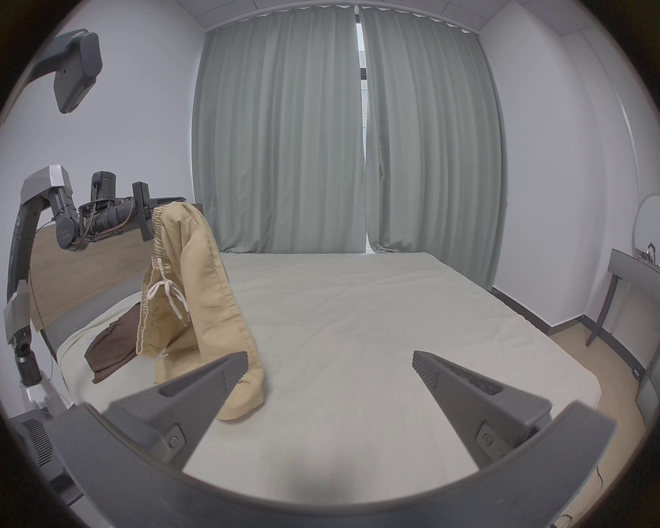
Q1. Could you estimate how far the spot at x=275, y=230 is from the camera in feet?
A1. 4.8

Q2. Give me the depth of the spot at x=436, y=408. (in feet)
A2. 0.9

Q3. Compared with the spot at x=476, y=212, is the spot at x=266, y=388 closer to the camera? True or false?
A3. True.

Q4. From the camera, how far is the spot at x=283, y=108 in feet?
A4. 3.6

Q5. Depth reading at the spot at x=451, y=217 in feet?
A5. 4.3

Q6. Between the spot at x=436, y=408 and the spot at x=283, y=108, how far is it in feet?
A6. 6.0

